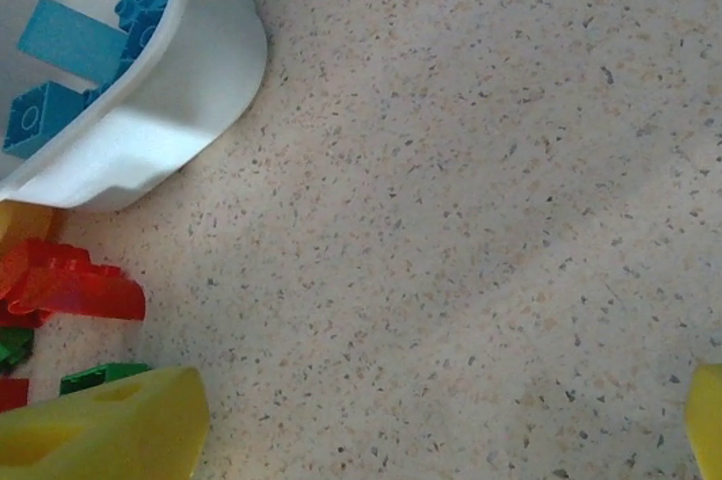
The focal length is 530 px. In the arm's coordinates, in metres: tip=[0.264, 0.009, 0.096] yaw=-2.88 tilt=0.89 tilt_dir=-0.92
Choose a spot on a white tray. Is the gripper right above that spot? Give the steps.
White tray: at (204, 69)
Going straight down, the gripper lands at: (560, 389)
Gap right in the picture: about -0.129 m
Gap up in the picture: about 0.128 m
Picture right, in the arm's axes = (cos(yaw), sin(yaw)) = (cos(-2.88), sin(-2.88)) = (-0.966, -0.259)
Picture up, in the arm's axes = (-sin(yaw), cos(yaw)) = (0.259, -0.966)
Move = gap right * picture right + gap up * picture up = -0.129 * (-0.966, -0.259) + 0.128 * (0.259, -0.966) = (0.158, -0.090) m
Goal = tip + move = (0.264, 0.009) + (0.158, -0.090) = (0.422, -0.081) m
Distance to move = sqrt(0.158^2 + (-0.090)^2) = 0.182 m
Lined up (within 0.02 m)? 0.182 >= 0.02, so no
